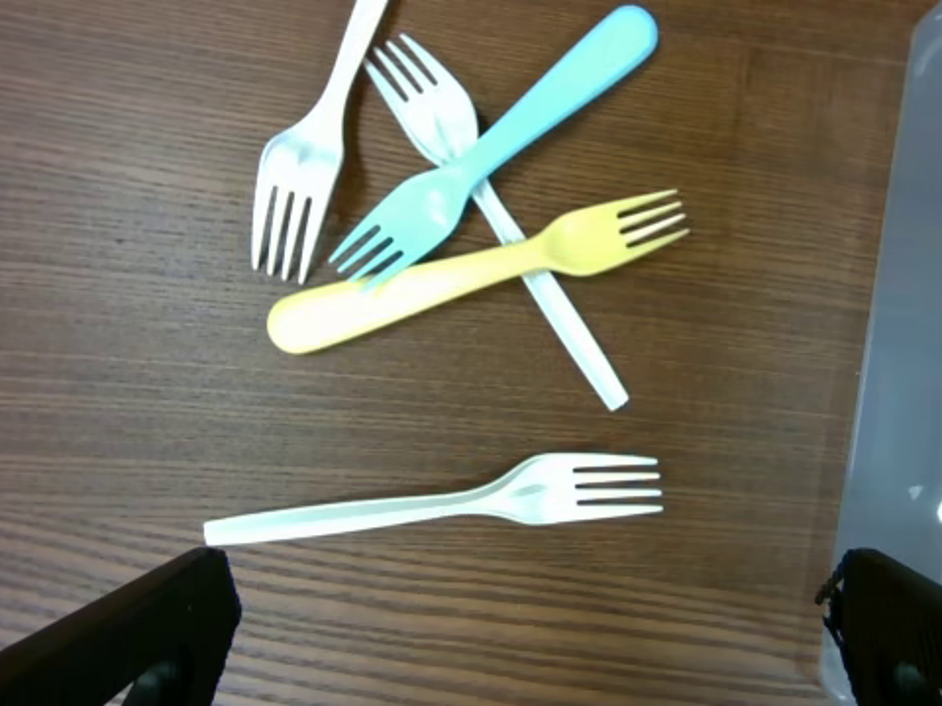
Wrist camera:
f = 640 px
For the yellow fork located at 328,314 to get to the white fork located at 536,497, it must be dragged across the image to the right.
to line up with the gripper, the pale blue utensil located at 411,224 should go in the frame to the right.
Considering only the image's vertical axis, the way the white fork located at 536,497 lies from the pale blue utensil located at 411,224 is down.
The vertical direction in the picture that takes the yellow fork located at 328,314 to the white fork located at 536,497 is down.
